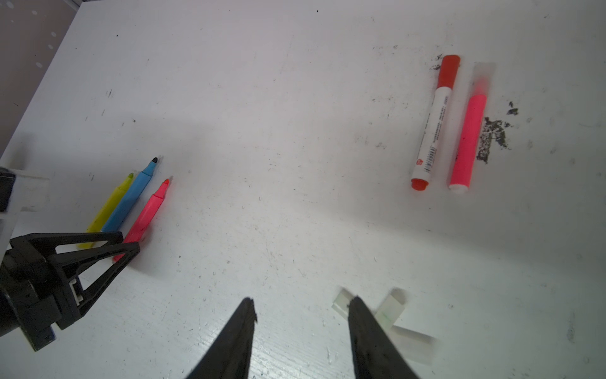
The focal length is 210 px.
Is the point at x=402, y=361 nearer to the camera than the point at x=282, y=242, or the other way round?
the point at x=402, y=361
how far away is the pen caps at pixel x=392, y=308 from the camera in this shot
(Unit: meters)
0.199 m
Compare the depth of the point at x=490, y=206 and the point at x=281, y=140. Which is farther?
the point at x=281, y=140
